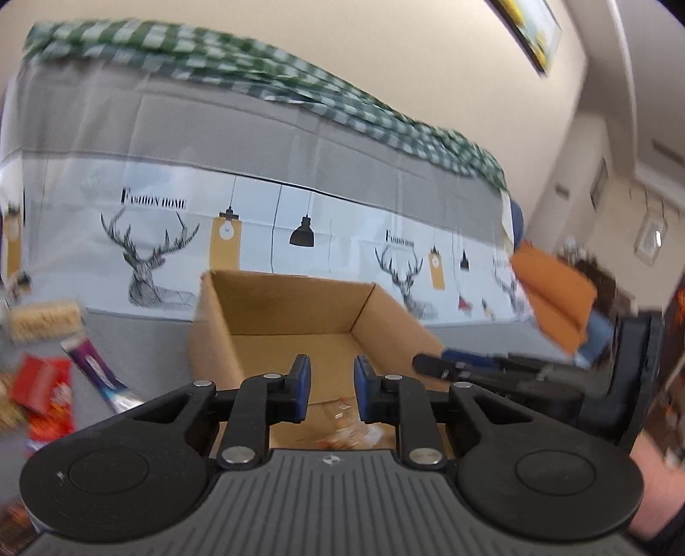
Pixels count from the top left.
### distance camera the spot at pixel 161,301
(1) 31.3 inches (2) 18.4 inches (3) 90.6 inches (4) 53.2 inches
2

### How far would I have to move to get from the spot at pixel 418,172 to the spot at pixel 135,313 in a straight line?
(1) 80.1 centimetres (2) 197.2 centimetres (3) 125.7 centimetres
1

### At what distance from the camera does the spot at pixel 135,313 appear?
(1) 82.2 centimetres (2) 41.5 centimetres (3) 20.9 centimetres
2

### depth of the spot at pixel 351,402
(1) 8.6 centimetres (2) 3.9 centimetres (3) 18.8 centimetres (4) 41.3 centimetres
4

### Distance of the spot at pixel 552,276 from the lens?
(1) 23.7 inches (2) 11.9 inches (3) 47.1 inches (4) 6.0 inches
3

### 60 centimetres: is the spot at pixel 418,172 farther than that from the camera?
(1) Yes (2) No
1

